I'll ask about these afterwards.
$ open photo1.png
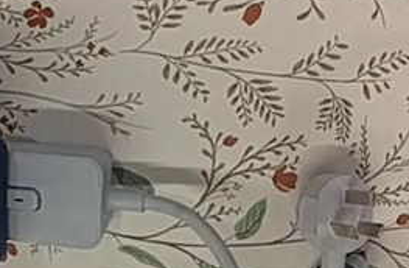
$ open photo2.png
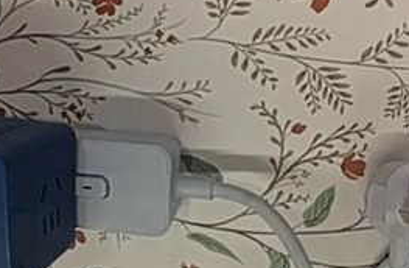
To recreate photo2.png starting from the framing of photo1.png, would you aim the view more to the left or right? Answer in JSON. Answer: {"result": "left"}
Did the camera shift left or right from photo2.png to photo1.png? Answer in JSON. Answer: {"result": "right"}
